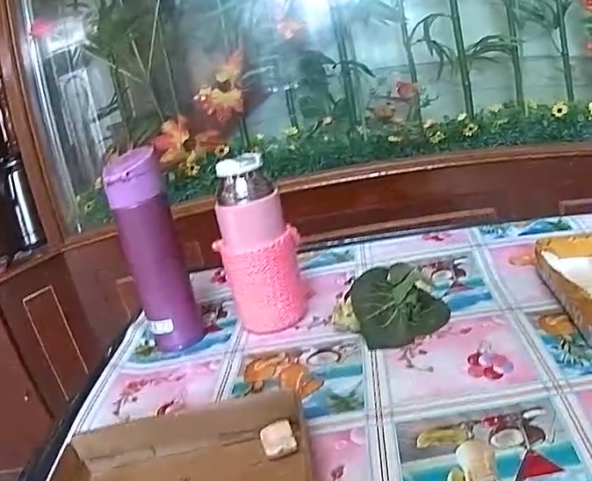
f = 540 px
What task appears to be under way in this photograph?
No specific task can be determined, as the photograph shows only items resting on a table with no action visibly in progress.
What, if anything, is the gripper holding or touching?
No gripper is visible in the photograph, and nothing is seen being held or touched by one.
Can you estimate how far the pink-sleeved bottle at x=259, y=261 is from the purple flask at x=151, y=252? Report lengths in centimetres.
12.0
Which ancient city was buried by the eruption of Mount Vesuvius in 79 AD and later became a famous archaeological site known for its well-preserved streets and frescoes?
The city was Pompeii.
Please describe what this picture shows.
The picture shows a table with a colourful patterned covering, on which stand two upright bottles, some green leaves and open cardboard boxes, in front of a wood-framed glass panel decorated with plants and flowers.
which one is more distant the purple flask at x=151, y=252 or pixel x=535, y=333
purple flask at x=151, y=252
